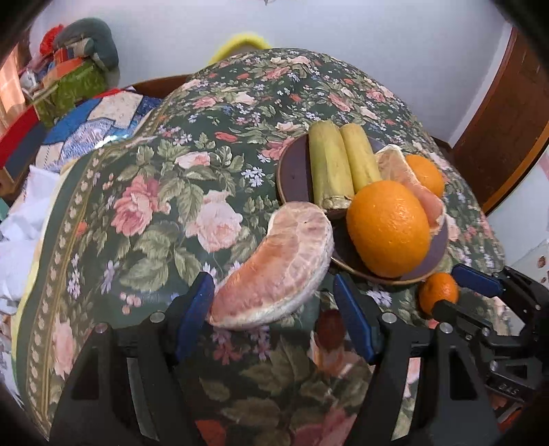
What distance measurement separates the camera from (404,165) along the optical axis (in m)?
0.17

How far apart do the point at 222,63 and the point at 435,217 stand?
617 millimetres

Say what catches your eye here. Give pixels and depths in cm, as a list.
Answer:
- pomelo wedge (275, 271): 11.6 cm

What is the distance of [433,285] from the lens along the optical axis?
12.8 cm

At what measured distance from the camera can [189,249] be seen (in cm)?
13.4

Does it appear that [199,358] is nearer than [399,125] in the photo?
Yes

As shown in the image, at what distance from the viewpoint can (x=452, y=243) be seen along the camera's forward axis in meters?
0.18

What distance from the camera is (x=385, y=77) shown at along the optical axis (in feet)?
3.68

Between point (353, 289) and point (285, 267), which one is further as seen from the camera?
point (285, 267)

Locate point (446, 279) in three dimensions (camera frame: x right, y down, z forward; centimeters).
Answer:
(14.0, 4.7, 12.5)

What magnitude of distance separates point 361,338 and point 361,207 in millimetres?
78

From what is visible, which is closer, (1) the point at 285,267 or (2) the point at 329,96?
(1) the point at 285,267

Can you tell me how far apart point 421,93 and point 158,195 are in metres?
1.95

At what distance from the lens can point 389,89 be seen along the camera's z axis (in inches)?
47.16

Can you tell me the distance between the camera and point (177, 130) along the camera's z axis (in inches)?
7.99

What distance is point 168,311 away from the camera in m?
0.08

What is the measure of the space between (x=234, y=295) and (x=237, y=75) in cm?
46.4

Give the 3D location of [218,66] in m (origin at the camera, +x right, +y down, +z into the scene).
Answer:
(-0.162, -0.440, 0.467)
